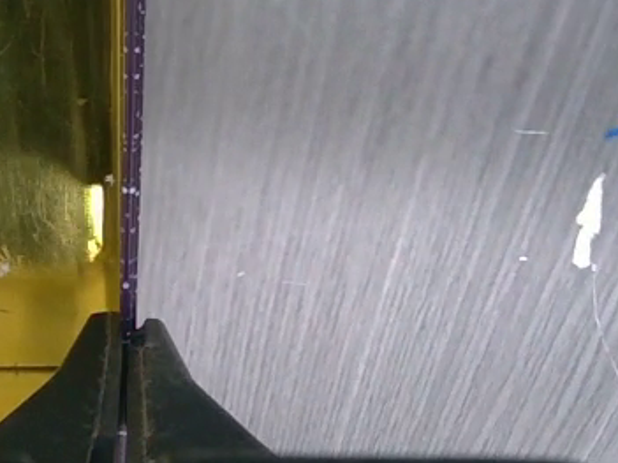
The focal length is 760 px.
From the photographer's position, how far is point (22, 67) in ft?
0.52

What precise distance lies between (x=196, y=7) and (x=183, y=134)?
3.1 centimetres

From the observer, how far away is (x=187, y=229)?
0.658ft

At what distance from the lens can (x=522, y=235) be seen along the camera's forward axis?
0.740 ft

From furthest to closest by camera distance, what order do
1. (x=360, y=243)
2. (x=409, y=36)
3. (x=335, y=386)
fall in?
(x=335, y=386)
(x=360, y=243)
(x=409, y=36)

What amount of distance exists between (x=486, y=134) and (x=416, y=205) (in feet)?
0.08

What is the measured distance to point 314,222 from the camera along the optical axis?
0.21m

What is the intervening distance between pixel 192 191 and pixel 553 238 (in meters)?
0.10

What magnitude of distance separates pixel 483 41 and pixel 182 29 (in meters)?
0.07

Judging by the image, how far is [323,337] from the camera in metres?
0.23

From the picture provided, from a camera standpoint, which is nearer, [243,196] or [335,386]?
[243,196]

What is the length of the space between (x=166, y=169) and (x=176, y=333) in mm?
52

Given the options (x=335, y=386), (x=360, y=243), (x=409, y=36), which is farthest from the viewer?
(x=335, y=386)

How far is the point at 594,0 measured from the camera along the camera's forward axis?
0.20 m

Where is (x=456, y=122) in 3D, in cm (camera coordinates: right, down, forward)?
(3.6, -2.7, 20.4)

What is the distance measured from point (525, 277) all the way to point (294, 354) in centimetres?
6.8

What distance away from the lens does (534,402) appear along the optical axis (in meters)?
0.26

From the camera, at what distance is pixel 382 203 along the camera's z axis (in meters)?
0.21

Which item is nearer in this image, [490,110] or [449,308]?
[490,110]

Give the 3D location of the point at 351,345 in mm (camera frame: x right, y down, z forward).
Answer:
(11, 34, 232)

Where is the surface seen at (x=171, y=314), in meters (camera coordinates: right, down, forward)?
(-0.039, 0.023, 0.213)

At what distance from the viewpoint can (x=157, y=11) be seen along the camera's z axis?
0.17 meters
